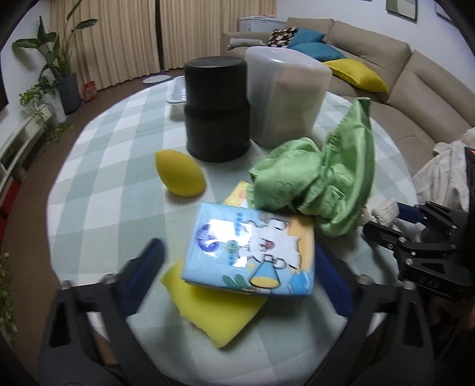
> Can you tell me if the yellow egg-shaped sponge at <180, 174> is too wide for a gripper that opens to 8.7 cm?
no
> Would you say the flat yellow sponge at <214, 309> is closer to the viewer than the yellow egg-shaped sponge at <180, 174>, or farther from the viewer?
closer
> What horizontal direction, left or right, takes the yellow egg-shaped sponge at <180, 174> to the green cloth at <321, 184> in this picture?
right
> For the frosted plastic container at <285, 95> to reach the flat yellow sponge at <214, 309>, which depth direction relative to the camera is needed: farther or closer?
closer
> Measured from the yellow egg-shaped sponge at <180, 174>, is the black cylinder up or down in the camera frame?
up
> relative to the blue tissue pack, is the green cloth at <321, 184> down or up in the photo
up
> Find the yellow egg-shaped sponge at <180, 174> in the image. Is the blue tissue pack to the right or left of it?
right
